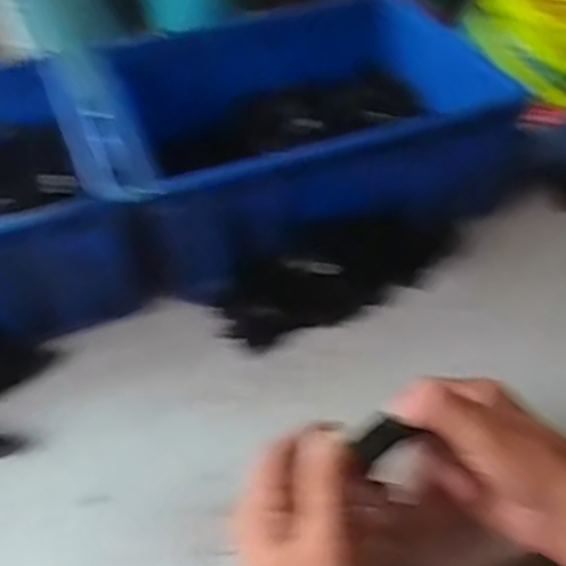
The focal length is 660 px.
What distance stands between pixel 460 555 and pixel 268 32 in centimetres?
55.4

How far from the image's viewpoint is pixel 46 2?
1.483 meters

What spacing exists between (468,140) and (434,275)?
0.119 meters

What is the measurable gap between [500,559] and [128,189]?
35.0 cm

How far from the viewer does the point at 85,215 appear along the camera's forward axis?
1.575ft

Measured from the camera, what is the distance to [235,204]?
1.708 feet

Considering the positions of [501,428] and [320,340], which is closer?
[501,428]

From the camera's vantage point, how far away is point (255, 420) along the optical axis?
0.489 metres

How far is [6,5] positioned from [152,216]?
1245 mm

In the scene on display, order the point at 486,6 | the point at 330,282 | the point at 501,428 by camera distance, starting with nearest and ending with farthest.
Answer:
the point at 501,428 → the point at 330,282 → the point at 486,6

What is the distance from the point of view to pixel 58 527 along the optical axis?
1.403ft

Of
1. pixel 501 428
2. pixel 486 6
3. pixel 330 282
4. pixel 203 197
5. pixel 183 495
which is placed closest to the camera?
pixel 501 428

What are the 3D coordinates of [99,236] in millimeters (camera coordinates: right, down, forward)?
(-137, -35, 491)

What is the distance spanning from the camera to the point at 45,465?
45.3 centimetres

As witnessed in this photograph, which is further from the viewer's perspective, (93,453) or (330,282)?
(330,282)

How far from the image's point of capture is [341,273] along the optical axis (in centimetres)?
55.9

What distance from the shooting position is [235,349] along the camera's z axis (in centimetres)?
52.8

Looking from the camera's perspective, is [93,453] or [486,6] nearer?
[93,453]

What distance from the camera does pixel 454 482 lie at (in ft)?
1.285

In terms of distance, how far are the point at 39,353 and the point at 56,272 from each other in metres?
0.073

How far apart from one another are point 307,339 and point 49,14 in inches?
50.59

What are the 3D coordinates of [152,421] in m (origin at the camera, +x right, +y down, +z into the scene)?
(-0.096, 0.102, 0.479)

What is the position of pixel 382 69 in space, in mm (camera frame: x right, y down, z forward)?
(109, -235, 729)
